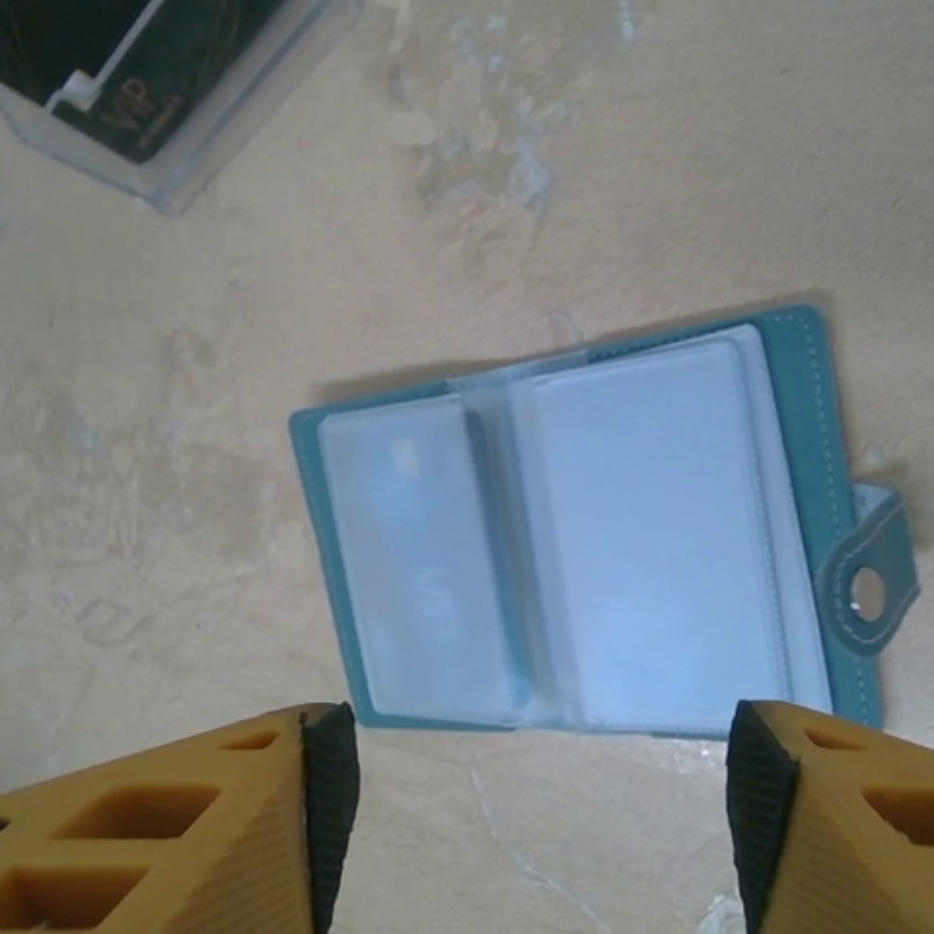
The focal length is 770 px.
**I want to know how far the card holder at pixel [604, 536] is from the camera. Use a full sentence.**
Seen from the camera, the card holder at pixel [604, 536] lies at a depth of 19.7 cm.

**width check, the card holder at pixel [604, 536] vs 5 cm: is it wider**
Yes

